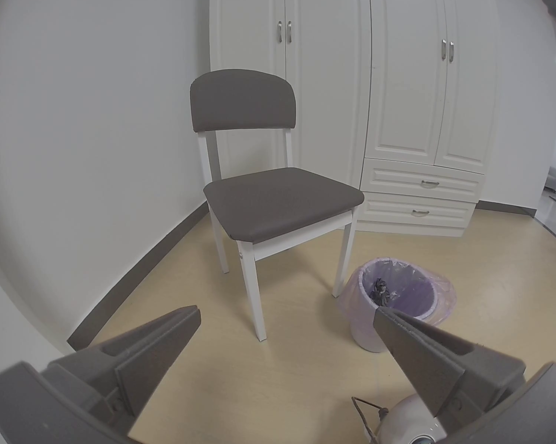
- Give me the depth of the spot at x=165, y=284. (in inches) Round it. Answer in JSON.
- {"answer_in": 31}
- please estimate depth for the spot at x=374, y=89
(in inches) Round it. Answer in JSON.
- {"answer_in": 28}
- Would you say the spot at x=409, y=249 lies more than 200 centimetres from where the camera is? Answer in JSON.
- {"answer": false}
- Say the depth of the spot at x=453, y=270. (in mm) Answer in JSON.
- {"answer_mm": 753}
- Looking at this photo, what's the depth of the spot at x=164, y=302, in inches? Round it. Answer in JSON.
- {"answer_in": 28}
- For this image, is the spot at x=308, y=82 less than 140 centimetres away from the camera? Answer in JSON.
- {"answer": true}
